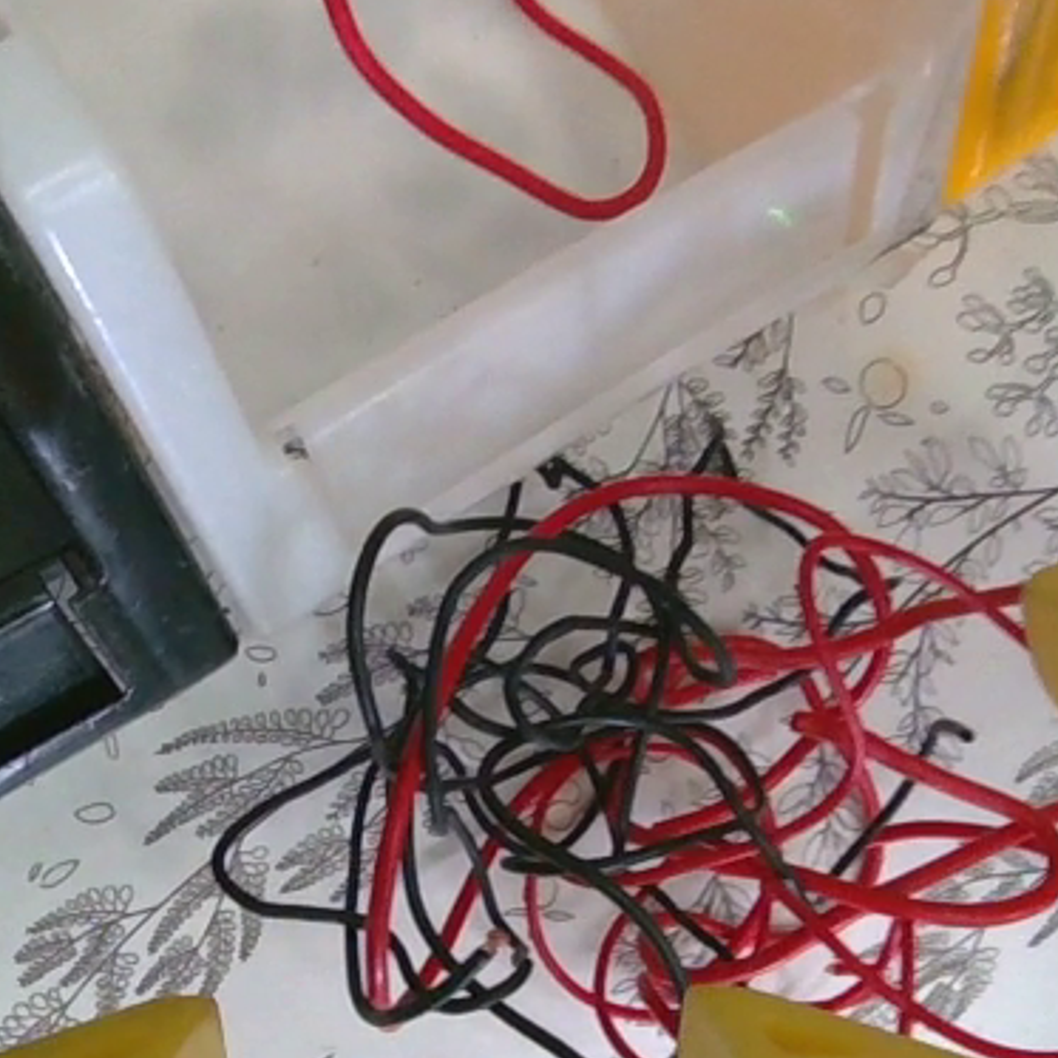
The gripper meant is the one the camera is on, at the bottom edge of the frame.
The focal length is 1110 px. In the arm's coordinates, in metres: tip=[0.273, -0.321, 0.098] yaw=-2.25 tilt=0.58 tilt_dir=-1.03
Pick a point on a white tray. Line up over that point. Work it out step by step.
White tray: at (591, 302)
Where the gripper would land: (335, 909)
Error right in the image ~ 0.029 m
Error up in the image ~ 0.081 m
Image right, in the arm's axes = (cos(yaw), sin(yaw)) = (cos(-2.25), sin(-2.25)) = (-0.628, -0.778)
Image up, in the arm's axes = (-sin(yaw), cos(yaw)) = (0.778, -0.628)
Move = error right * image right + error up * image up = 0.029 * (-0.628, -0.778) + 0.081 * (0.778, -0.628) = (0.045, -0.073) m
New position = tip + move = (0.273, -0.321) + (0.045, -0.073) = (0.318, -0.394) m
Length of the move = sqrt(0.045**2 + (-0.073)**2) = 0.086 m
Lined up already (within 0.02 m)? 0.086 >= 0.02, so no
